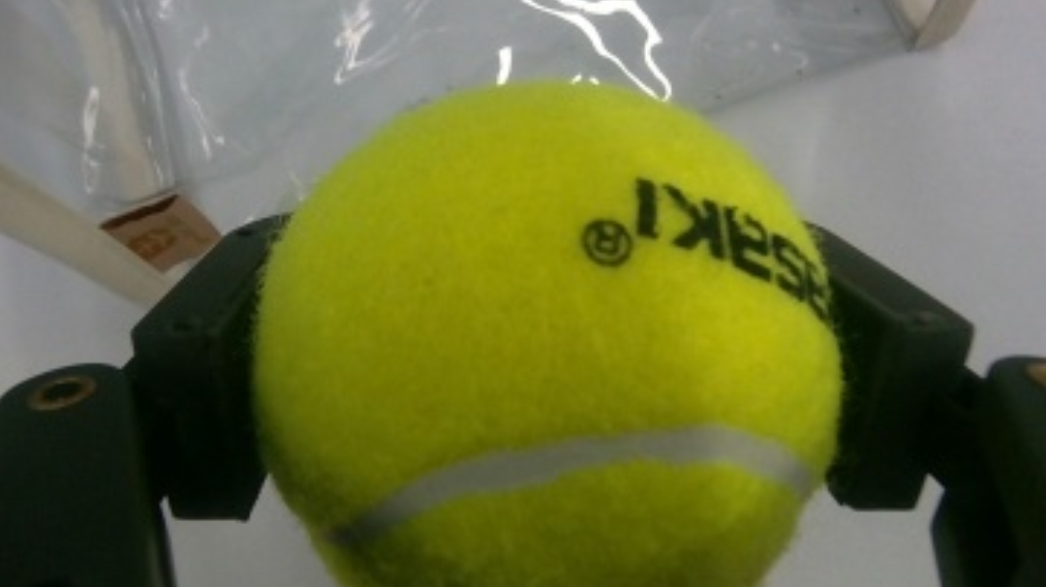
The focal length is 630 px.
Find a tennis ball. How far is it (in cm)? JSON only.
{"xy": [547, 355], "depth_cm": 5.7}
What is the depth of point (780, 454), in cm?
6.1
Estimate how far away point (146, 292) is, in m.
0.159
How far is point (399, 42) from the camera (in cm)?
20.3
